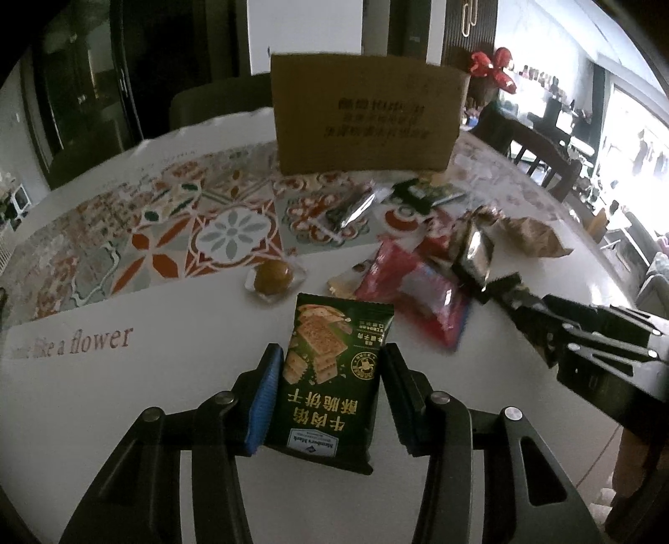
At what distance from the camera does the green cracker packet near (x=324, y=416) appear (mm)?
Its depth is about 92 millimeters.
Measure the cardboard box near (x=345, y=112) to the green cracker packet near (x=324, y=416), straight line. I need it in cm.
~27.6 centimeters
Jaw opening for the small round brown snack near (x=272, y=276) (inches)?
1.0 inches, roughly.
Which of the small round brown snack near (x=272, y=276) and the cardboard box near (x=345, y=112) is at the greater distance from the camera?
My answer is the cardboard box.
